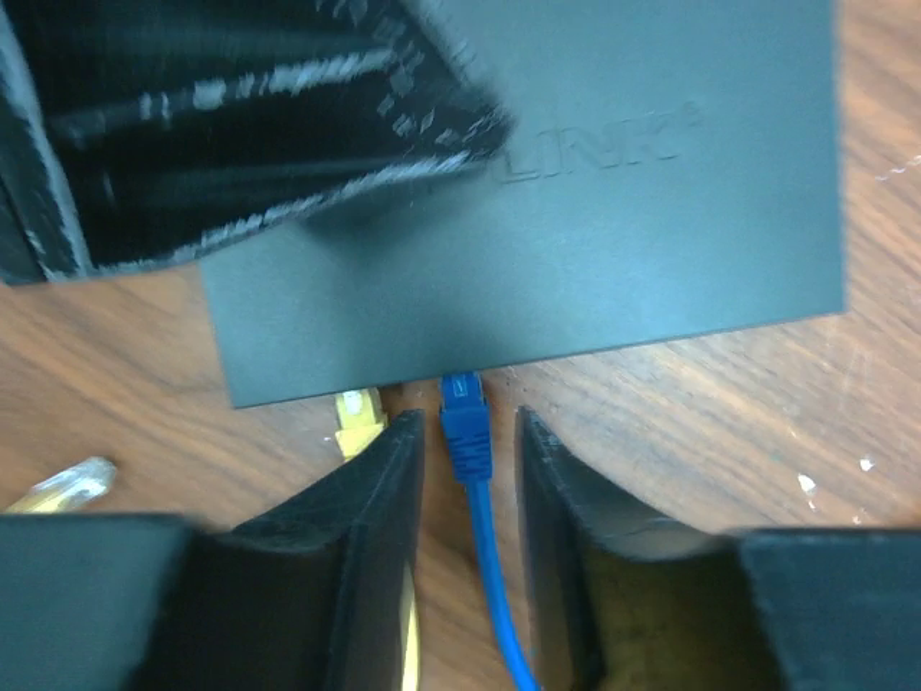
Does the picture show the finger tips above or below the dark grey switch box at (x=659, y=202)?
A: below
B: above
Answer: A
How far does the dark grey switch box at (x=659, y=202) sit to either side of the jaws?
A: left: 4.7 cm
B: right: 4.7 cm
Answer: B
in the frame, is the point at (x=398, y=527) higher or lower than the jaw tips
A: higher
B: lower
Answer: B
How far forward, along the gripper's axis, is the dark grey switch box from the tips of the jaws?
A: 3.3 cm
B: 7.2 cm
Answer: A
